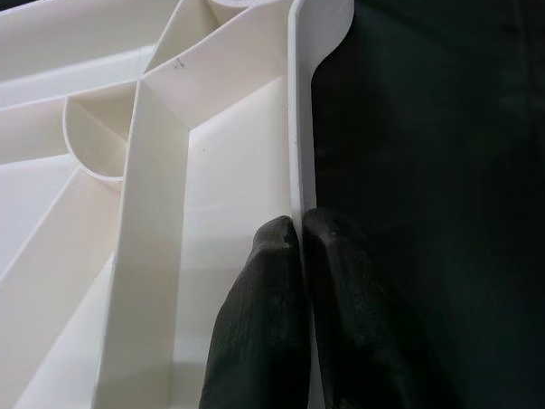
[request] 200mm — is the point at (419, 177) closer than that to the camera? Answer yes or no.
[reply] yes
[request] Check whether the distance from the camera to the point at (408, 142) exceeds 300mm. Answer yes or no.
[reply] no
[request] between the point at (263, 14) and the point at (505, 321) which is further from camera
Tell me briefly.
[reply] Farther: the point at (263, 14)
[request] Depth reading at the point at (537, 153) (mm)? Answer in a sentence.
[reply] It's 106mm away.
